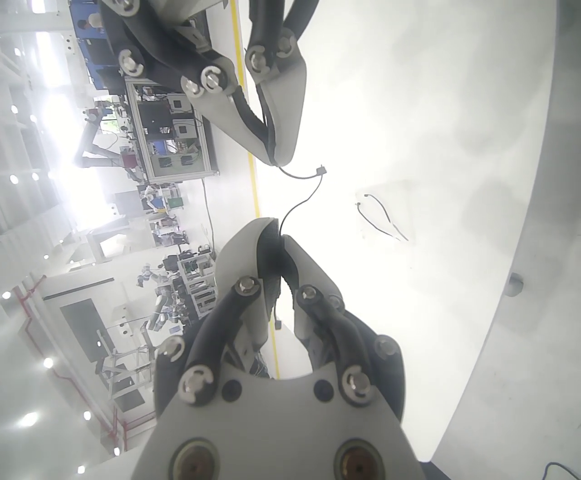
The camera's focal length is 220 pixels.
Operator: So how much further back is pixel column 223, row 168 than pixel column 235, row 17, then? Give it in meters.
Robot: The depth of pixel column 223, row 168 exceeds that of pixel column 235, row 17 by 1.27 m.
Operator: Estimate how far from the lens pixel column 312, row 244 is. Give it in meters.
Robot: By my estimate, pixel column 312, row 244 is 0.51 m from the camera.
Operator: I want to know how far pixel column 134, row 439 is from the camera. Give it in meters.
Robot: From the viewpoint of this photo, pixel column 134, row 439 is 5.08 m away.
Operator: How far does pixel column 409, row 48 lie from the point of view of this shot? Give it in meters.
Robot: From the viewpoint of this photo, pixel column 409, row 48 is 0.24 m away.
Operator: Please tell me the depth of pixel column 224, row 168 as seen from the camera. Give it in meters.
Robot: Measured from the camera, pixel column 224, row 168 is 2.96 m away.
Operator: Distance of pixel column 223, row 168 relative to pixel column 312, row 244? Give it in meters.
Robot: The direct distance between pixel column 312, row 244 and pixel column 223, row 168 works out to 2.86 m.
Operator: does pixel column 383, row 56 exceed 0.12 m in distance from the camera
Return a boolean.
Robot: true
